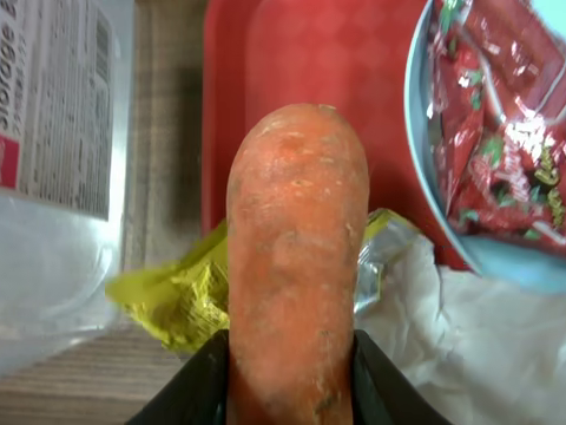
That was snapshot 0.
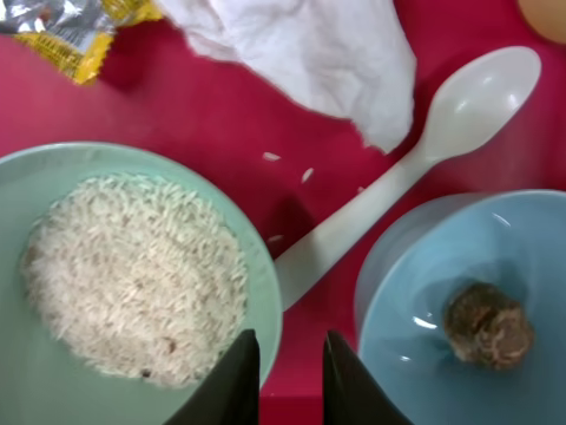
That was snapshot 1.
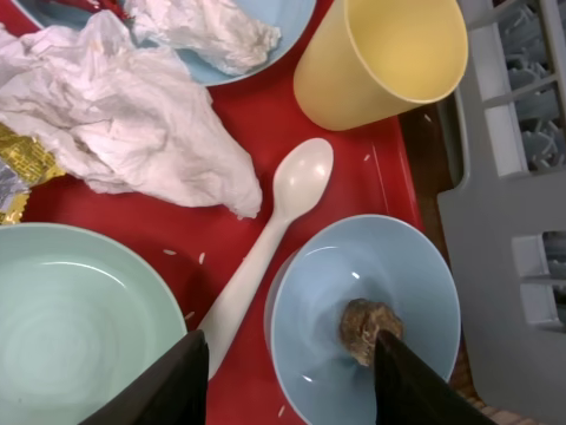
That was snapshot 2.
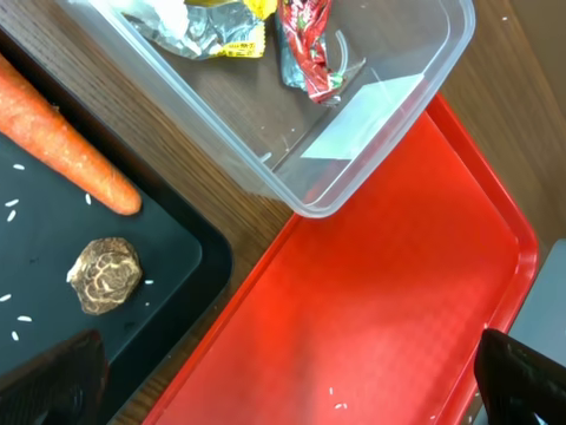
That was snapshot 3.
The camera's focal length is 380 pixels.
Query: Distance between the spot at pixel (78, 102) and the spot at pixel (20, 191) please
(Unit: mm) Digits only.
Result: 68
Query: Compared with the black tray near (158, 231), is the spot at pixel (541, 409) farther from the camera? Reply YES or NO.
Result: NO.
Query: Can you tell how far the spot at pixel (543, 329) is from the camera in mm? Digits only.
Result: 428
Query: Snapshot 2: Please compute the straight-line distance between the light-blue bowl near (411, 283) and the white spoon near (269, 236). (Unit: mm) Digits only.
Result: 97
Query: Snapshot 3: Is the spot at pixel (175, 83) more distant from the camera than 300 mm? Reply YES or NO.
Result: NO.
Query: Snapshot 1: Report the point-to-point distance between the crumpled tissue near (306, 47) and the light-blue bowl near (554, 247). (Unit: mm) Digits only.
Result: 140
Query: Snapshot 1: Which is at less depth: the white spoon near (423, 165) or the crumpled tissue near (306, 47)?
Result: crumpled tissue
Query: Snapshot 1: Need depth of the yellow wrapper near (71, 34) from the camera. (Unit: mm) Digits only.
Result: 133
